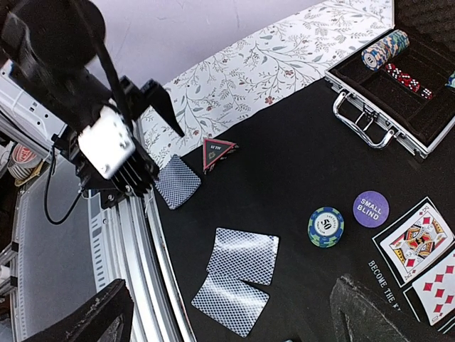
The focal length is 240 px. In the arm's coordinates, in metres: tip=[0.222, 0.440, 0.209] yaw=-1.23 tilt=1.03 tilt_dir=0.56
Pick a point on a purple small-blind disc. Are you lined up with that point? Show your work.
Purple small-blind disc: at (371, 209)
Going straight down, the gripper lands at: (292, 296)
Offset right in the image ~ 0.111 m
Offset up in the image ~ 0.086 m
Image right, in the arm's axes = (cos(yaw), sin(yaw)) = (cos(-1.23), sin(-1.23)) = (0.334, -0.942)
Image up, in the arm's axes = (-sin(yaw), cos(yaw)) = (0.942, 0.334)
Move = offset right * image right + offset up * image up = 0.111 * (0.334, -0.942) + 0.086 * (0.942, 0.334) = (0.118, -0.076) m
Goal = tip + move = (0.222, 0.440) + (0.118, -0.076) = (0.340, 0.364) m
Length of the move = sqrt(0.118**2 + (-0.076)**2) = 0.140 m
Lined up (within 0.02 m)? 0.140 >= 0.02, so no
